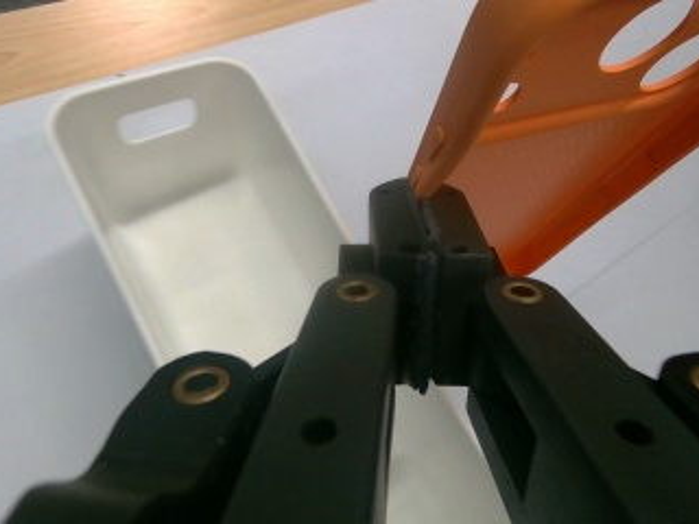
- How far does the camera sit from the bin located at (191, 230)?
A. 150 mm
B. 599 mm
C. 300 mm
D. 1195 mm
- C. 300 mm
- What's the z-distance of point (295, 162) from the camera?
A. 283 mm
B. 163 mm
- A. 283 mm
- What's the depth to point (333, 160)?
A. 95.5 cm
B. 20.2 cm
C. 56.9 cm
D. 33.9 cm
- D. 33.9 cm
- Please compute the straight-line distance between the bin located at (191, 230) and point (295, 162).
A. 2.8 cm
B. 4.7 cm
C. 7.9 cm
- C. 7.9 cm
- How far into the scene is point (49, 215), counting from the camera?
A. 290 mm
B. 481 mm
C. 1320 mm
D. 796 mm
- A. 290 mm
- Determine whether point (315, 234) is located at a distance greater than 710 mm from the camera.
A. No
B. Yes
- A. No
